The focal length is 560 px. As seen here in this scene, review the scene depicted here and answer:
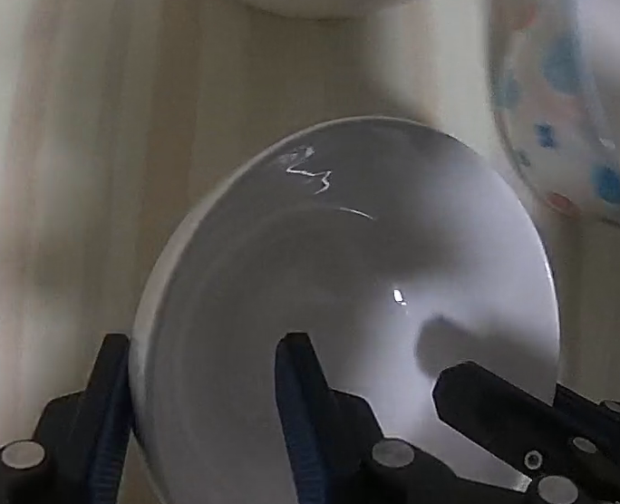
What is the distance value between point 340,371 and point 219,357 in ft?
0.119

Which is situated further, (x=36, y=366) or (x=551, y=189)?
(x=551, y=189)

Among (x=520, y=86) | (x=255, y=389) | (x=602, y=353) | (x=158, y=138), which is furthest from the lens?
(x=602, y=353)

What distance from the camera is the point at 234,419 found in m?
0.131

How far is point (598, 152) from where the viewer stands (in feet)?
0.569

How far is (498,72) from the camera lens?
0.737 feet

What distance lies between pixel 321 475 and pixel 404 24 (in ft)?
0.598

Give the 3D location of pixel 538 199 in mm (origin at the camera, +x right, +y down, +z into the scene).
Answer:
(101, -20, 227)

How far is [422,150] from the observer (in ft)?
0.452

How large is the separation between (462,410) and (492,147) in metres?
0.122

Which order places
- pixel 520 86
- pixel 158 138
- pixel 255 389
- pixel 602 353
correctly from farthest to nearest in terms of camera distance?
pixel 602 353
pixel 520 86
pixel 158 138
pixel 255 389

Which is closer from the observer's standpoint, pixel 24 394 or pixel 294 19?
pixel 24 394

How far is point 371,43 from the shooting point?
200 millimetres

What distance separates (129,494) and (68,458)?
0.324 feet

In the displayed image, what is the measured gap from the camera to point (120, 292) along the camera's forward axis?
16.1cm

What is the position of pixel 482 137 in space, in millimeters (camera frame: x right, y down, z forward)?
(73, -45, 218)

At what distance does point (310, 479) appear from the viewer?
0.267ft

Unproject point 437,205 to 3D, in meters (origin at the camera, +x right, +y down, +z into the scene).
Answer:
(0.034, -0.012, 0.145)

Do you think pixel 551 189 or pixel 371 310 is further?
pixel 551 189

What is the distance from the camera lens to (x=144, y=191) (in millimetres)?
165

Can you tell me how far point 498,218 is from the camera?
14.4 centimetres

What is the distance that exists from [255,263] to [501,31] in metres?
0.171

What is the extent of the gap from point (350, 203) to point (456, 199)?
0.095ft
